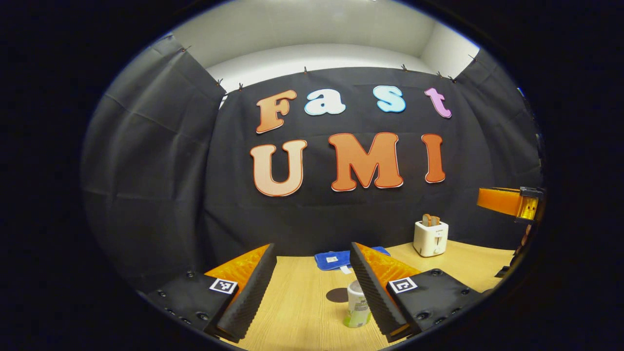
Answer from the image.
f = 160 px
Input: What depth does the camera see the white toaster located at (430, 238) at in mm? Reply in plain English.
Output: Seen from the camera, the white toaster located at (430, 238) lies at a depth of 486 mm.
Input: What depth does the camera see the dark round coaster located at (337, 294) at in mm? Reply in plain English.
Output: Seen from the camera, the dark round coaster located at (337, 294) lies at a depth of 347 mm.
Input: What depth does the camera see the blue cloth located at (331, 259) at in mm? Reply in plain English.
Output: Seen from the camera, the blue cloth located at (331, 259) lies at a depth of 645 mm.
Input: What depth does the camera see the spot at pixel (358, 222) at in mm? Reply in plain English.
Output: Seen from the camera, the spot at pixel (358, 222) lies at a depth of 717 mm.
Input: What depth does the camera see the spot at pixel (287, 87) at in mm? Reply in plain English.
Output: Seen from the camera, the spot at pixel (287, 87) lies at a depth of 922 mm.
Input: What depth does the camera see the spot at pixel (413, 190) at in mm? Reply in plain English.
Output: Seen from the camera, the spot at pixel (413, 190) lies at a depth of 685 mm.
